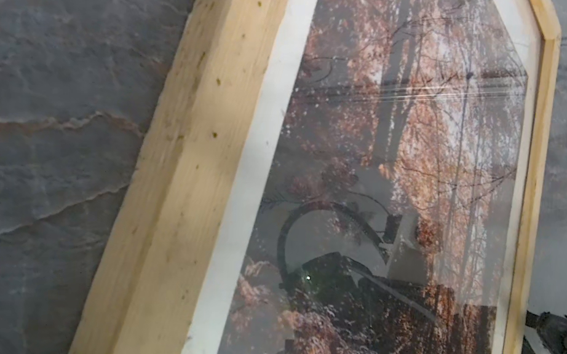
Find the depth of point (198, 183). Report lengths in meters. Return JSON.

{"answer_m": 0.110}

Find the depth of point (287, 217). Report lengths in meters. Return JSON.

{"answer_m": 0.148}

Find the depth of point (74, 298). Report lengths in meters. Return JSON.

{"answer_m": 0.101}

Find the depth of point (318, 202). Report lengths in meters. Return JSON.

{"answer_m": 0.160}

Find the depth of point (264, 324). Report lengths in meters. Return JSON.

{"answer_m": 0.142}

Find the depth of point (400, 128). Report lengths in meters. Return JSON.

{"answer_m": 0.206}

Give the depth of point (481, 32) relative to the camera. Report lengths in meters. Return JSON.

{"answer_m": 0.281}

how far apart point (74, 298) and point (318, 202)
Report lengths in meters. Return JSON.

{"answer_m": 0.091}

